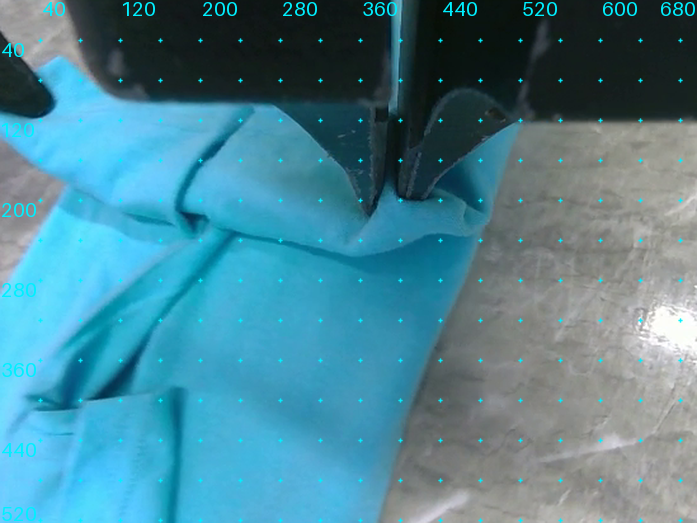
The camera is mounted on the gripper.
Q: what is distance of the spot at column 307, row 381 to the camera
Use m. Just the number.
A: 0.165
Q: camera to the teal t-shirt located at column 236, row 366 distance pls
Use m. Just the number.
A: 0.176
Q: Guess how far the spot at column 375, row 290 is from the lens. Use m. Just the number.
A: 0.168
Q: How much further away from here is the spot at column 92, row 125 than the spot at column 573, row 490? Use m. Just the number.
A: 0.086
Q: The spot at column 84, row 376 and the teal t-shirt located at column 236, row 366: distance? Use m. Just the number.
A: 0.061
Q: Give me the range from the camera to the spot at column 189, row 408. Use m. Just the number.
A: 0.174
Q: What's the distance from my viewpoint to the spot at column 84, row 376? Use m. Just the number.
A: 0.187
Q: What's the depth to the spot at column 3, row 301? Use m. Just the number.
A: 0.226
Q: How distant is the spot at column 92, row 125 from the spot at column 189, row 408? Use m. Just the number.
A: 0.128
